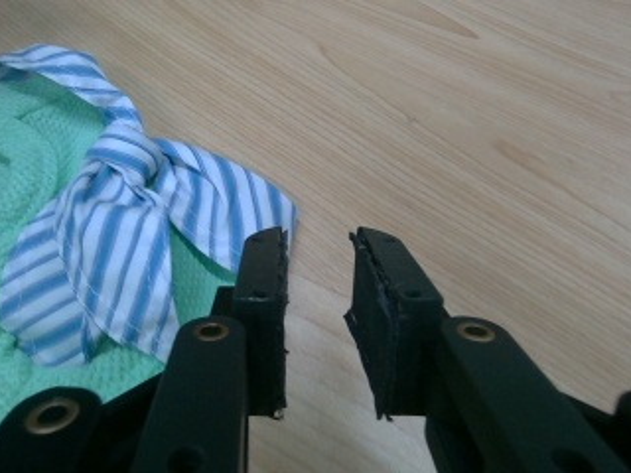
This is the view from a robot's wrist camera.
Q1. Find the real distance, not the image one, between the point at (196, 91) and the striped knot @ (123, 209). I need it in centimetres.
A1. 7.9 cm.

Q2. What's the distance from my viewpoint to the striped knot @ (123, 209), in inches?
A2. 5.2 in.

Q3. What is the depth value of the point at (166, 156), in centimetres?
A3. 15.3 cm.

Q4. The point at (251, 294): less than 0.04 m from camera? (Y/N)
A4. N.

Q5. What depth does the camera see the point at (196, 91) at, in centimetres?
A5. 18.7 cm.

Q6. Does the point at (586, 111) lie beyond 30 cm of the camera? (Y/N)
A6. N.

